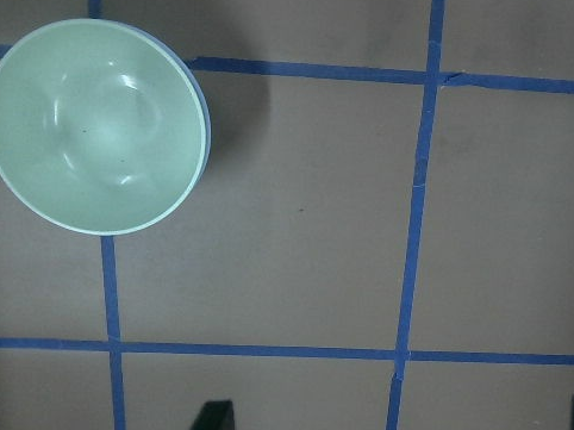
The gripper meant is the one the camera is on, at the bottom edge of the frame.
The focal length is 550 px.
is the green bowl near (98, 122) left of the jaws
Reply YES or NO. YES
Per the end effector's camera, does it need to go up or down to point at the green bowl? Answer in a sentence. Seen from the hand camera, aiming at the green bowl calls for a shift up.
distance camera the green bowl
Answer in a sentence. The depth at the green bowl is 40.5 cm.
